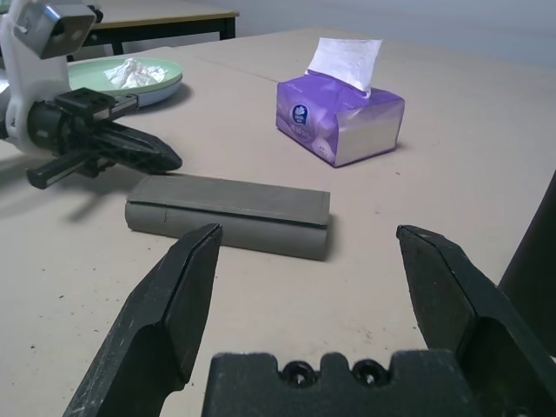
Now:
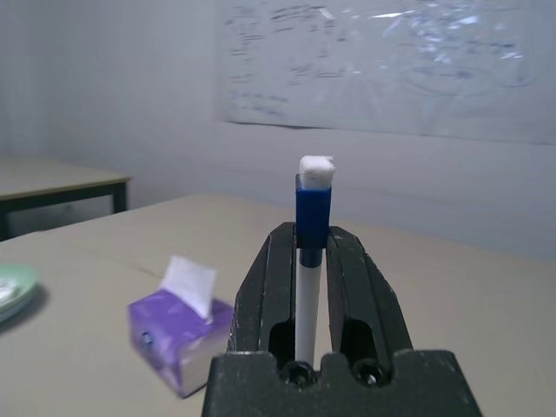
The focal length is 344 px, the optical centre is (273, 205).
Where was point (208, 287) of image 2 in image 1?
[368, 61]
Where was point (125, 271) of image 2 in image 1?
[254, 79]
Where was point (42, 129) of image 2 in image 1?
out of view
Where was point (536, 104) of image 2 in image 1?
out of view
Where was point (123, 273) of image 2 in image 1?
[253, 80]
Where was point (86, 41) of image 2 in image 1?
out of view
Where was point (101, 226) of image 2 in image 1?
[221, 46]
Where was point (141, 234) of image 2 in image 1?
[261, 55]
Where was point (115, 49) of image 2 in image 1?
out of view
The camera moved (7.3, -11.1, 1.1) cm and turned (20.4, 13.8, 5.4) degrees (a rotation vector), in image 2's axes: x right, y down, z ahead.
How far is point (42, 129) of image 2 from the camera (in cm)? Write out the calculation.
Match in image 1: out of view, so can't triangulate
Depth by eye ~ 232.1 cm
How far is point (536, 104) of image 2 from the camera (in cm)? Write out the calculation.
Match in image 1: out of view, so can't triangulate
Depth by eye ~ 104.2 cm
